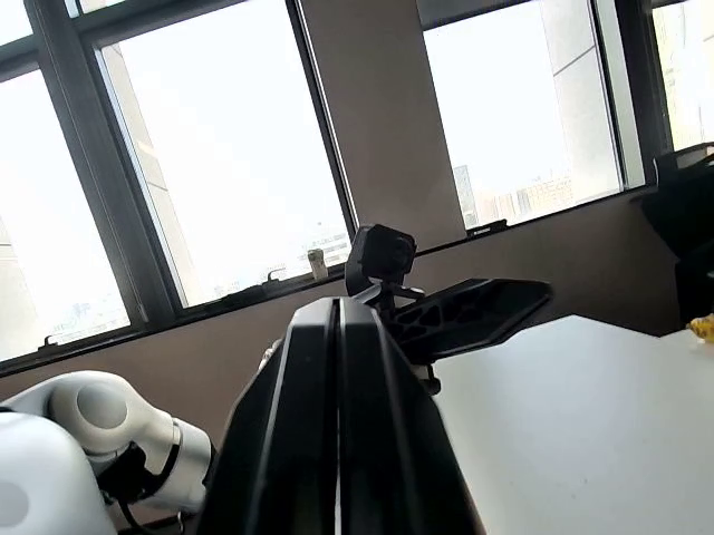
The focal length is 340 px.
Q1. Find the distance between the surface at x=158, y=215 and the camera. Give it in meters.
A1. 1.576m.

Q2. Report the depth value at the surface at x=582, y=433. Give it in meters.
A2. 0.481m.

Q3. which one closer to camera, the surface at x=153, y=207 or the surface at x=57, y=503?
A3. The surface at x=57, y=503.

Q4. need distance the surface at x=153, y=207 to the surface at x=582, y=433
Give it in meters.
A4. 1.722m.

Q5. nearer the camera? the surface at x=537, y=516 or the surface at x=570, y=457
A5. The surface at x=537, y=516.

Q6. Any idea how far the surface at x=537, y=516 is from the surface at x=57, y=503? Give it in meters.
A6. 0.444m.

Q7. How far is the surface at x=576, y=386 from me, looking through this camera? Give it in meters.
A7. 0.592m.

